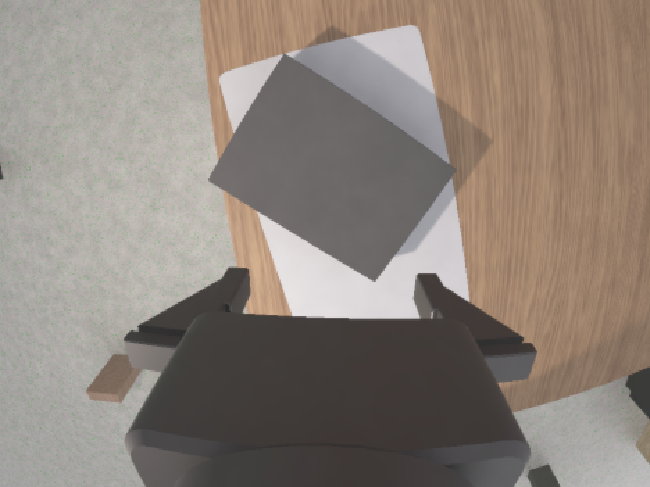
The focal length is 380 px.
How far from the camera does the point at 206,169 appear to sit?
1.420m

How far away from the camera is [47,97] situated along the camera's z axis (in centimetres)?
130.2

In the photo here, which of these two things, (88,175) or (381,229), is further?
(88,175)

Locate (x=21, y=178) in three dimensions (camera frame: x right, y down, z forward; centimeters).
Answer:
(-151.5, -29.7, 143.0)

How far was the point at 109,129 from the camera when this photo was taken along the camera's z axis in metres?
1.360

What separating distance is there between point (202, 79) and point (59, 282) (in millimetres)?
1277

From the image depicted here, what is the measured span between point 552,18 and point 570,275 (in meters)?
0.409

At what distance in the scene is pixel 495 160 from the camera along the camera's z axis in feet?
1.555

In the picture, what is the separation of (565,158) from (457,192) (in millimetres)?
185

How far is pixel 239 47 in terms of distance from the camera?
0.429 metres

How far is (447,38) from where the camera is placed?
419 millimetres

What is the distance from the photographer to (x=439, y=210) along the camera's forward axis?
1.639 feet

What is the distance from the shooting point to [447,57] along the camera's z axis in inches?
16.87

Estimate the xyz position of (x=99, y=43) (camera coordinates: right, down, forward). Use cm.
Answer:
(-96.4, -82.2, 123.0)

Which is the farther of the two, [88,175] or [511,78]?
[88,175]

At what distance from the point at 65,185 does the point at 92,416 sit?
1525 millimetres

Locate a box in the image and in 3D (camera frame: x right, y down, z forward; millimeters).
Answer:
[329,169], at (5, -84, 422)
